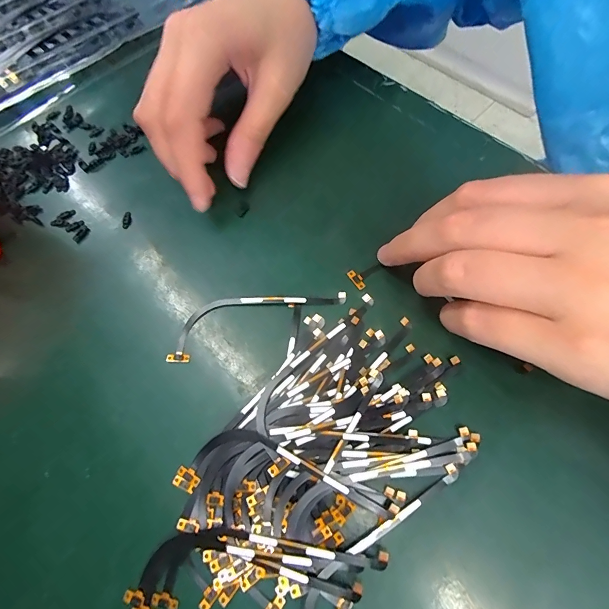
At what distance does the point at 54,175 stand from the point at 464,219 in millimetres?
232

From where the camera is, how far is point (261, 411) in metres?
0.16

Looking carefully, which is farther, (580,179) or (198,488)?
(198,488)

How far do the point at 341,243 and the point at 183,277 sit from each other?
83 millimetres

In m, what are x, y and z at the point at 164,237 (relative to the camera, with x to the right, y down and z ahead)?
(-0.076, -0.036, 0.201)

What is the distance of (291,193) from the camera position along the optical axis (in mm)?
206

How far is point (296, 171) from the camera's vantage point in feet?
0.70

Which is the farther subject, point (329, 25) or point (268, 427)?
point (329, 25)

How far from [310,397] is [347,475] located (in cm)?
3.4

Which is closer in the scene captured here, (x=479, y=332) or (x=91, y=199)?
(x=479, y=332)

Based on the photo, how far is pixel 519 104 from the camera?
3.664 feet

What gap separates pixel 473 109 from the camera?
1.15 meters

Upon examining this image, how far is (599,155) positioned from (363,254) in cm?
15.2

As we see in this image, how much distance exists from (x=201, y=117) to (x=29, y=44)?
0.19 meters

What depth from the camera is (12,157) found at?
0.23 metres

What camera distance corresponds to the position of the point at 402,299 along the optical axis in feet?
0.58

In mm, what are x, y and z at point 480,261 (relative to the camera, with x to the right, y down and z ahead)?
(60, -14, 124)

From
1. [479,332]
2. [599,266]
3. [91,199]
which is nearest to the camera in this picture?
[599,266]

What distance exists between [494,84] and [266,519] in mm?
1378

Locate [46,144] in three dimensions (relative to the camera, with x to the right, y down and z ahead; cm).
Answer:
(-16.5, -10.2, 23.5)

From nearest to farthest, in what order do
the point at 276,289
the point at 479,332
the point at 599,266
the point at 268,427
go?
the point at 599,266
the point at 479,332
the point at 268,427
the point at 276,289

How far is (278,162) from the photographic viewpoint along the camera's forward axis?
21.7cm

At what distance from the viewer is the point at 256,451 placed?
150mm
